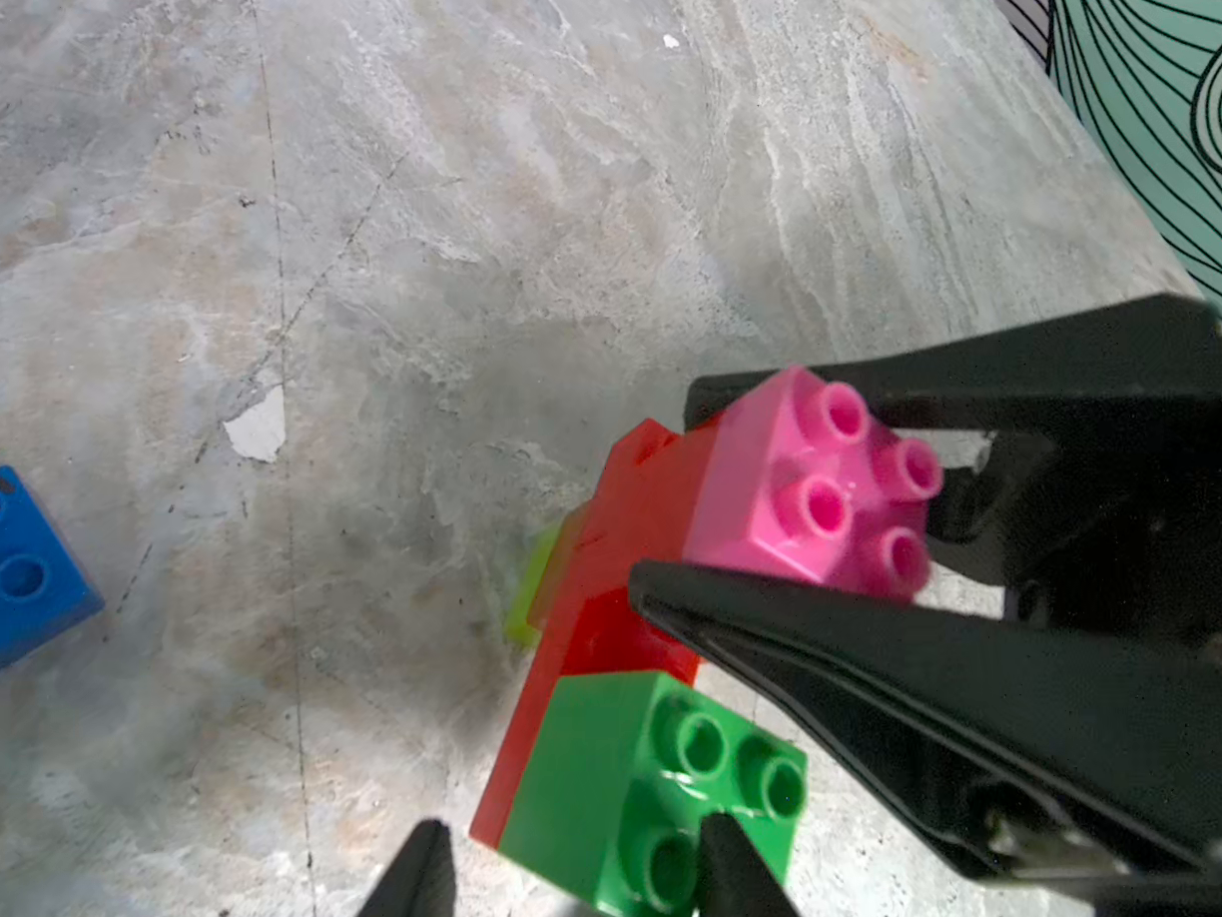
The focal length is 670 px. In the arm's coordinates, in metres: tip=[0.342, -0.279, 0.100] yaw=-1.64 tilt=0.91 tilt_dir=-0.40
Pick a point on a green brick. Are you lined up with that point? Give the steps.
Green brick: pixel (643, 780)
Going straight down, the gripper lands at: (554, 829)
Error right in the picture ≈ 0.010 m
Error up in the picture ≈ 0.007 m
Picture right, in the arm's axes = (cos(yaw), sin(yaw)) = (cos(-1.64), sin(-1.64)) = (-0.069, -0.998)
Picture up, in the arm's axes = (-sin(yaw), cos(yaw)) = (0.998, -0.069)
Move = error right · picture right + error up · picture up = 0.010 · (-0.069, -0.998) + 0.007 · (0.998, -0.069) = (0.006, -0.010) m
Target = tip + move = (0.342, -0.279) + (0.006, -0.010) = (0.348, -0.289) m
Distance to move = √(0.006² + (-0.010)²) = 0.012 m
Lined up (within 0.02 m)? 0.012 < 0.02, so yes
